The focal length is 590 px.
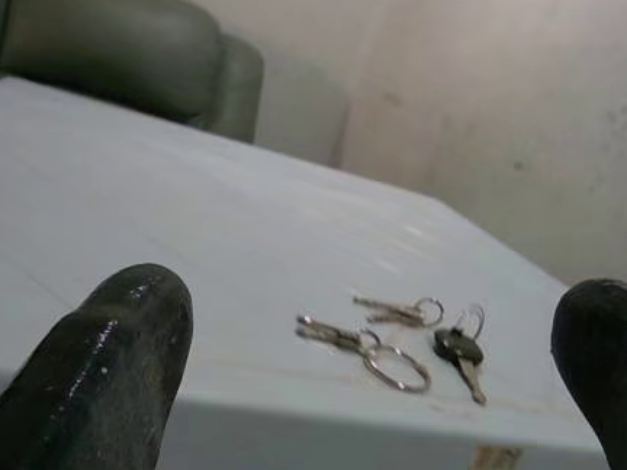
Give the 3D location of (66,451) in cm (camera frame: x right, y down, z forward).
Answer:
(-2.5, 2.2, 5.9)

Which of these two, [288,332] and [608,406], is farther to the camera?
[288,332]

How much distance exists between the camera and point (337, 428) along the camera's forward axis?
283 mm

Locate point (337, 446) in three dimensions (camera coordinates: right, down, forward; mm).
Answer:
(12, 103, 285)

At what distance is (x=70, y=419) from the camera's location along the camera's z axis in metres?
0.061

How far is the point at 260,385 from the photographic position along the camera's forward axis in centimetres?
29.1

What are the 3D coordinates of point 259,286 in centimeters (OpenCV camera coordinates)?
(-3.8, 3.7, 43.0)

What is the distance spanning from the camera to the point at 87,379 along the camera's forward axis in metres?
0.066

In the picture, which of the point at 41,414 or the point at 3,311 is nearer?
the point at 41,414

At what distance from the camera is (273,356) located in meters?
0.331

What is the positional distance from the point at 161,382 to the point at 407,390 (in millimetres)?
268

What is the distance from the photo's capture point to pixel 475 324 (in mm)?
506

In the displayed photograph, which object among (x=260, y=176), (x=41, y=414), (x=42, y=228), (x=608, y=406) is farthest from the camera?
(x=260, y=176)

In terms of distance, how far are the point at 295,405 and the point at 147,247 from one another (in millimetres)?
200

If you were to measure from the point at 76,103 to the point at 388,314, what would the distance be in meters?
0.582

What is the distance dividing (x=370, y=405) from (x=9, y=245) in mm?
230

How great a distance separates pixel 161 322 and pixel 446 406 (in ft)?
0.909

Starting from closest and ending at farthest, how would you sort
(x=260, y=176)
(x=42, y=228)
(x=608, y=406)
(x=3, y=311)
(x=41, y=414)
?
(x=41, y=414)
(x=608, y=406)
(x=3, y=311)
(x=42, y=228)
(x=260, y=176)

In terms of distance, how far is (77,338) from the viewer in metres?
0.072

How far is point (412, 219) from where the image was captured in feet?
2.860

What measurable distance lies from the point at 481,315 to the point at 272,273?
202 mm

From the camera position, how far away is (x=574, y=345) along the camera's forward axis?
3.75 inches

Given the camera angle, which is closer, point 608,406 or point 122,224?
point 608,406
